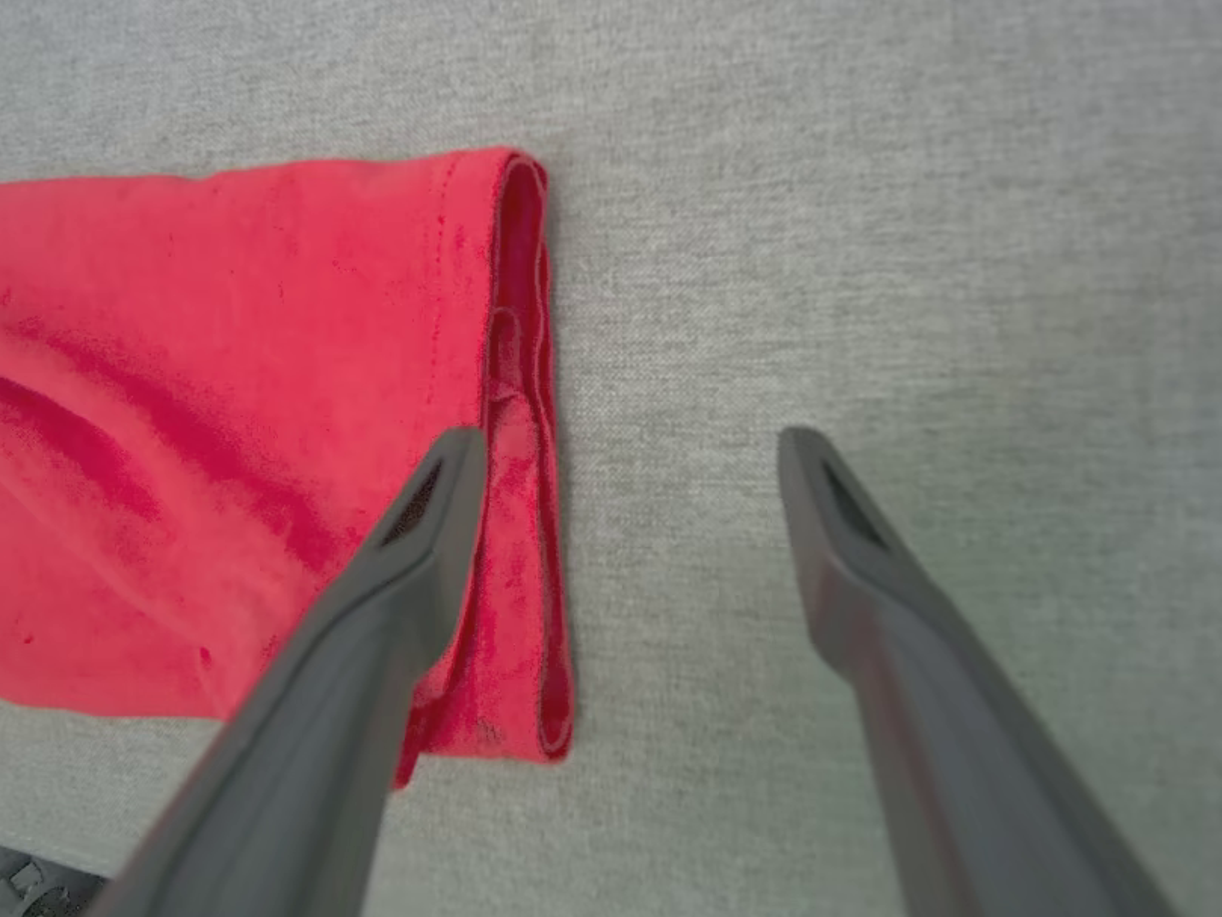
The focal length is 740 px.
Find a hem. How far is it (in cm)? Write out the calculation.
Location: (520, 324)
Edge pixels: (484, 756), (519, 153)
Apparent size = √((519 − 484)² + (756 − 153)²) = 604 px
Actual size ≈ 11.9 cm
Depth = focal length × actual size ÷ apparent size = 740 × 11.9 ÷ 604 = 14.6 cm
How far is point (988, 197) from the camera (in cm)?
13.1
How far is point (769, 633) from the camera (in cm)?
13.7
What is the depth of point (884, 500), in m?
0.133
